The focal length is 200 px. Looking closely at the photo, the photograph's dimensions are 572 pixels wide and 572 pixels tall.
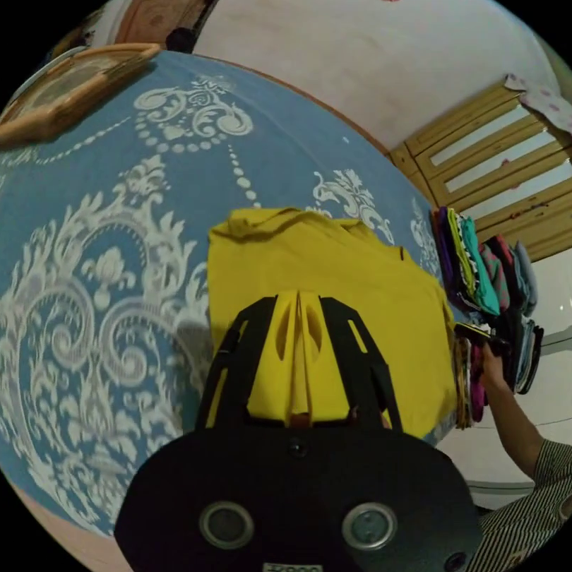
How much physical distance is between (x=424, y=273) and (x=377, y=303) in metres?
0.42

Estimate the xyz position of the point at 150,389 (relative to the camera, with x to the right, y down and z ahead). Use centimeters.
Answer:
(-19.2, 13.9, 21.7)

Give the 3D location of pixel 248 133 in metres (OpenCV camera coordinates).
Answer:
(-0.104, -0.406, 0.442)

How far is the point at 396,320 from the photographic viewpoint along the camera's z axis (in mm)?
496

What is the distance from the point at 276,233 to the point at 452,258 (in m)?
1.03

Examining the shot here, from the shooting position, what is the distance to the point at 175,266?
0.943 feet

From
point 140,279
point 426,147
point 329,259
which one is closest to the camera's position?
point 140,279

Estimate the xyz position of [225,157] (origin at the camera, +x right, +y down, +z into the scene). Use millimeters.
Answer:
(-139, -288, 388)

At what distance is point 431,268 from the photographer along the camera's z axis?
2.628 ft

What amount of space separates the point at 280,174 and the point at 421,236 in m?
0.79

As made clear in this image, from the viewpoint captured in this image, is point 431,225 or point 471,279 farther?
point 431,225

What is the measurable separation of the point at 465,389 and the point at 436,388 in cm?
35.6

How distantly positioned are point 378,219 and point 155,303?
27.00 inches

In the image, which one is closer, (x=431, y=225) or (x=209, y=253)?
(x=209, y=253)

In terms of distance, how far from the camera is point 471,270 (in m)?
0.73

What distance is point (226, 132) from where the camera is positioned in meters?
0.41

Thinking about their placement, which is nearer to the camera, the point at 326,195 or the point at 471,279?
the point at 326,195

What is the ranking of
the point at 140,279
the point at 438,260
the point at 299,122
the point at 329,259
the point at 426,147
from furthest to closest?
1. the point at 426,147
2. the point at 438,260
3. the point at 299,122
4. the point at 329,259
5. the point at 140,279

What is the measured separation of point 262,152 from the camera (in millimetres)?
443

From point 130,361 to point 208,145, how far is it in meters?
0.45

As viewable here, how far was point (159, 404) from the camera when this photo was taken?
8.49 inches

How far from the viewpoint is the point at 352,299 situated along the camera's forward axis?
0.42m

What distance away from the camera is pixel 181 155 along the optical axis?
33.7 centimetres
